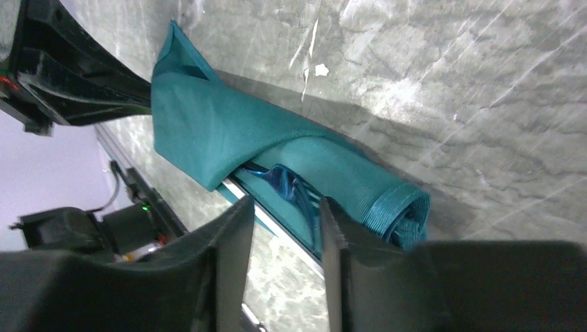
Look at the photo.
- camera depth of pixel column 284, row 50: 16 centimeters
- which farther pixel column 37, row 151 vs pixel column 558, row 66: pixel column 37, row 151
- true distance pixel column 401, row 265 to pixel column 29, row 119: 29 centimeters
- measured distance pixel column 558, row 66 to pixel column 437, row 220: 7 centimeters
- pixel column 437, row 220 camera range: 13 centimeters
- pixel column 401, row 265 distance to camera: 4 centimeters
